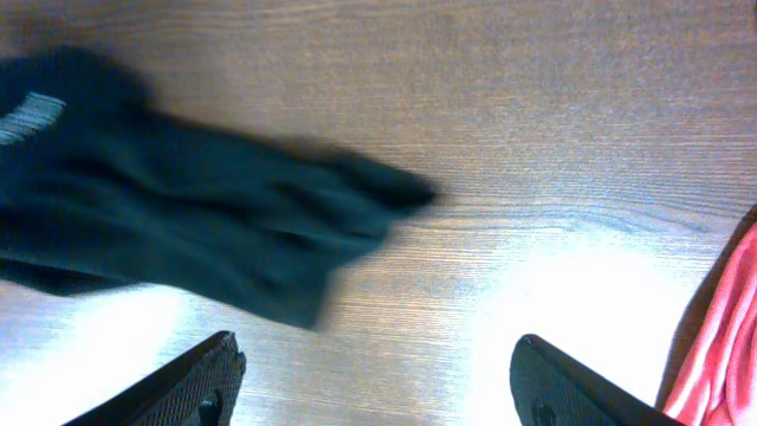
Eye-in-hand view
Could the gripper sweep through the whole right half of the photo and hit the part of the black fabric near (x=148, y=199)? No.
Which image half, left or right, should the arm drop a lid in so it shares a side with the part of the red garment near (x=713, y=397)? Right.
